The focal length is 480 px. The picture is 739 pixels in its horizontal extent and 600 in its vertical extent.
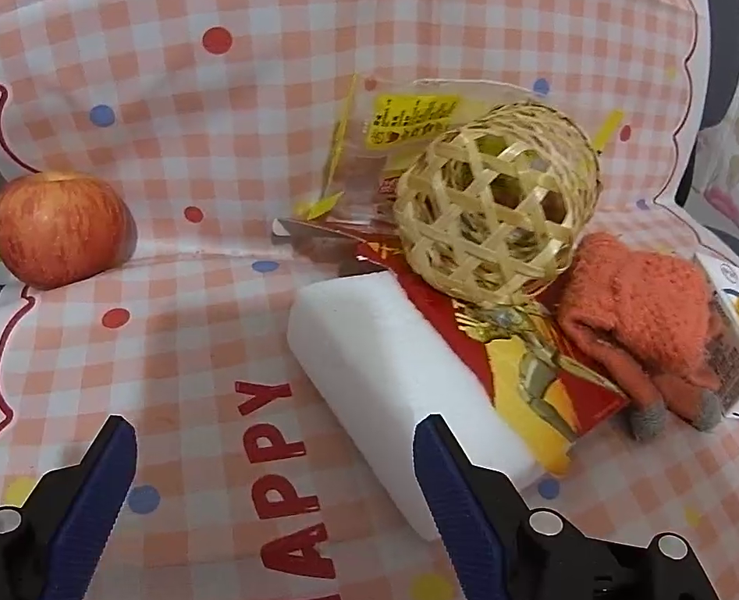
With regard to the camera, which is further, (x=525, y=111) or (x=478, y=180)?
(x=525, y=111)

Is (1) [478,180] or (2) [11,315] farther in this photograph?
(2) [11,315]

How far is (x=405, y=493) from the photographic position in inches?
5.52

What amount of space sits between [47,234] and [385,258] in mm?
174

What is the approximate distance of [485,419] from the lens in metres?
0.146

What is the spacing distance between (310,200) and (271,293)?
0.278 ft

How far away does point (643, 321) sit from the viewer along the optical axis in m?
0.190

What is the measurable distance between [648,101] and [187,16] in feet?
1.200

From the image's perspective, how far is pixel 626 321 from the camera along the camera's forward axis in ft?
0.625

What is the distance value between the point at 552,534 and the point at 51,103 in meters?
0.287

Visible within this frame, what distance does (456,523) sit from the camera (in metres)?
0.090

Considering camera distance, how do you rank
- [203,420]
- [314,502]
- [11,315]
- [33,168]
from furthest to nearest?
1. [33,168]
2. [11,315]
3. [203,420]
4. [314,502]

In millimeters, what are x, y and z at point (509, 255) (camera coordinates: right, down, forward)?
(50, -15, 165)

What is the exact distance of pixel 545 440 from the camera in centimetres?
14.2

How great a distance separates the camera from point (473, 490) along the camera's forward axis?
88 mm

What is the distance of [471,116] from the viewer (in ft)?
0.874

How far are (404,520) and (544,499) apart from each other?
58 mm

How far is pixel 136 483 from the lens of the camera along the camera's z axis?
0.498ft

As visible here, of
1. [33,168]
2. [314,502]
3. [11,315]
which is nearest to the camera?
[314,502]

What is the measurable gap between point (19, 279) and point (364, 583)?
10.03 inches

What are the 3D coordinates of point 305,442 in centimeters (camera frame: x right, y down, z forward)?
(-2.3, 5.3, 17.3)

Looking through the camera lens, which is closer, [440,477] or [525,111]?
[440,477]

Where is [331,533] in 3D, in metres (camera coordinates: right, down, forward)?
(-0.010, 0.077, 0.146)
